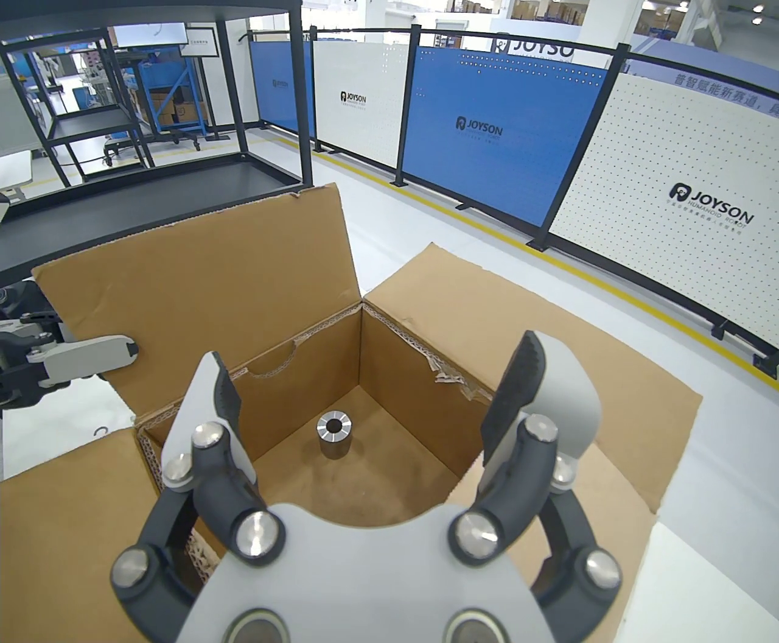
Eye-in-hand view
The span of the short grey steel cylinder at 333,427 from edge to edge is 38 millimetres.
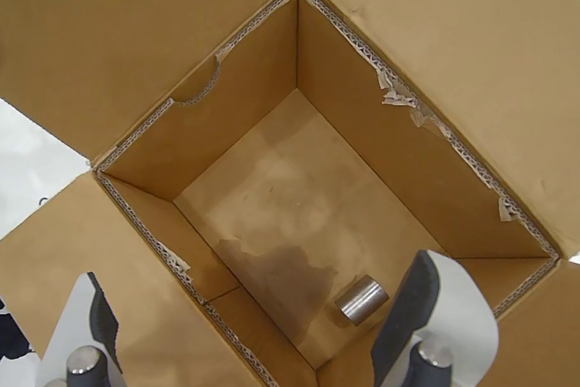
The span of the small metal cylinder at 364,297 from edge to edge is 52 millimetres.
